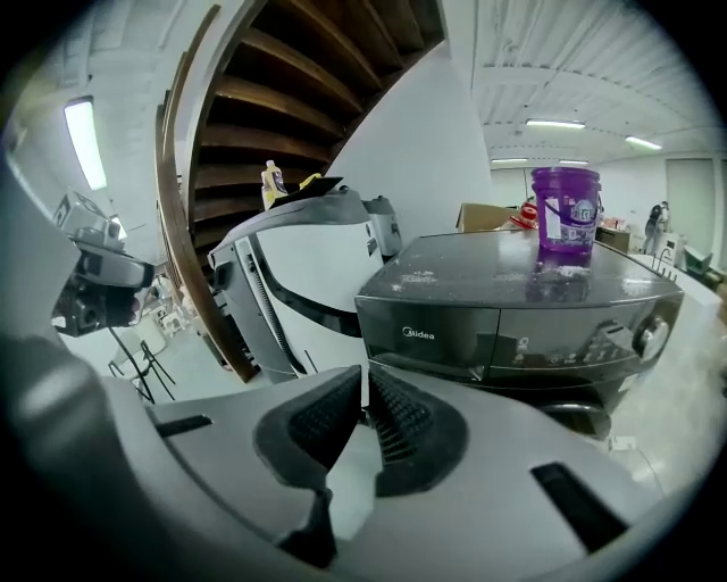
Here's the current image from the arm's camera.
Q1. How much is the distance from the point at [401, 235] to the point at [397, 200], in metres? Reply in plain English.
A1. The point at [397, 200] lies at a distance from the point at [401, 235] of about 0.32 m.

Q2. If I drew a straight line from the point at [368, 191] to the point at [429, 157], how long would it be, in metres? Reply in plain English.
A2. Straight-line distance, the point at [368, 191] to the point at [429, 157]: 0.62 m.

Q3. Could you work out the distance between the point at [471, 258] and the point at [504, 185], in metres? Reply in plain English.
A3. The point at [471, 258] and the point at [504, 185] sit about 6.30 m from each other.

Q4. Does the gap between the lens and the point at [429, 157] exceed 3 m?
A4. no

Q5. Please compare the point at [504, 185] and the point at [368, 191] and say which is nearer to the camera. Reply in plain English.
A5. Between the point at [504, 185] and the point at [368, 191], the one that comes first in depth is the point at [368, 191].

